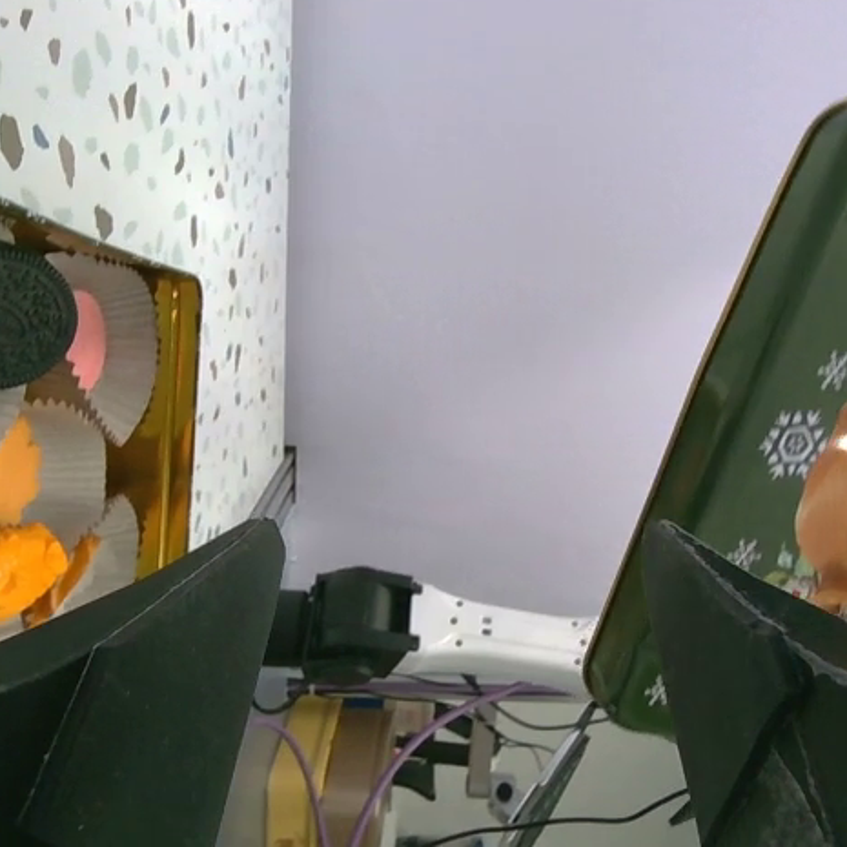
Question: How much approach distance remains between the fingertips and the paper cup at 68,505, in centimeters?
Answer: The paper cup at 68,505 is 7.2 cm ahead.

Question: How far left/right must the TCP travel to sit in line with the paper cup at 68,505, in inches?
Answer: Looks like 6.1 in left.

